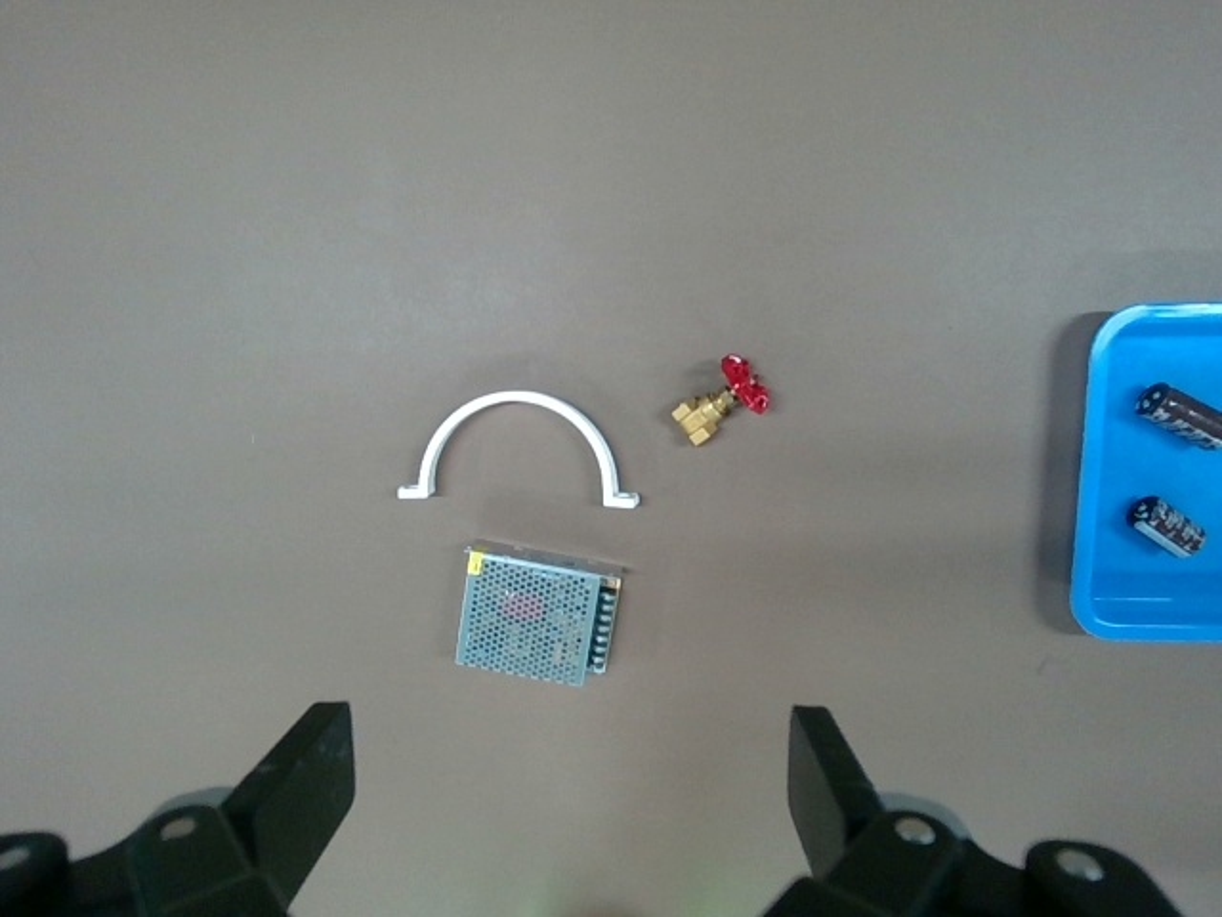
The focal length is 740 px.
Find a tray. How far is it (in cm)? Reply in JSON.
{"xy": [1131, 591], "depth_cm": 60.7}
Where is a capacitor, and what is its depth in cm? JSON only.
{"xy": [1152, 514], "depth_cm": 57.7}
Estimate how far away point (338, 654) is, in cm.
66.3
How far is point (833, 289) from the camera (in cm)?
59.0
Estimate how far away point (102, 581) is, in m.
0.667
